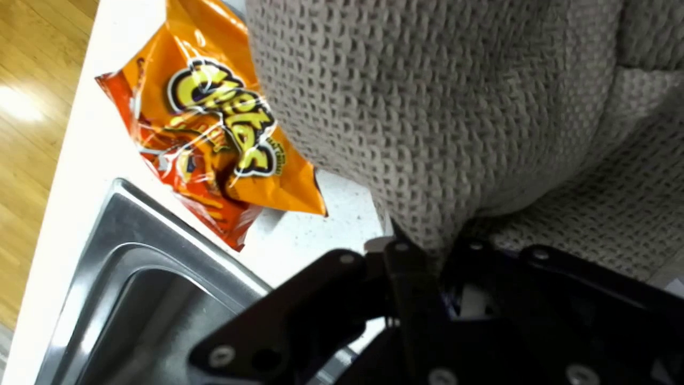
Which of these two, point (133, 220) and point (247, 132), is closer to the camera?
point (247, 132)

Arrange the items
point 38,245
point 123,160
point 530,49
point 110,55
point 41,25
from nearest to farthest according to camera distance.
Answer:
point 530,49 < point 110,55 < point 123,160 < point 38,245 < point 41,25

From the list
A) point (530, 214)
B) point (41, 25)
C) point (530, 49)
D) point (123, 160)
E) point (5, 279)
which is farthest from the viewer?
point (5, 279)

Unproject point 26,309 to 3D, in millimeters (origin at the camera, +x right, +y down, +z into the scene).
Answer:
(-308, 117, 377)

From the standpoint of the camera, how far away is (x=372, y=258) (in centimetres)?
12.4

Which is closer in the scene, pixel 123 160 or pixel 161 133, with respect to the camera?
pixel 161 133

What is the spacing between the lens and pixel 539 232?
0.475 ft

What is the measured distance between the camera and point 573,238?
14.5 cm

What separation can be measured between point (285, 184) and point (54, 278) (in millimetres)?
297

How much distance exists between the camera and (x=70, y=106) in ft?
4.709

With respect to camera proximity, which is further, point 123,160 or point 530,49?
point 123,160

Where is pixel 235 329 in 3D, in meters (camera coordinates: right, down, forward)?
(-0.025, 0.033, 0.090)

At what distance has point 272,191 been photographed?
168mm

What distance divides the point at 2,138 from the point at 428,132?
2.090 m

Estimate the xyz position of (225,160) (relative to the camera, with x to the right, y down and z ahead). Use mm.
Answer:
(-52, -12, 168)

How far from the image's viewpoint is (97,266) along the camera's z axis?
30.8 cm

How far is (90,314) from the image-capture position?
1.138 ft

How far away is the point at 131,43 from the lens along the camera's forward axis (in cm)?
21.4

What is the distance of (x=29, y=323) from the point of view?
38.6 centimetres

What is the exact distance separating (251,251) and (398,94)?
0.564 ft

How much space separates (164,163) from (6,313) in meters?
2.741

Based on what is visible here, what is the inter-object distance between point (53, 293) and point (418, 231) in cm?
37.0

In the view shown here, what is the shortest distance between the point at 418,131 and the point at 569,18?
0.196 feet
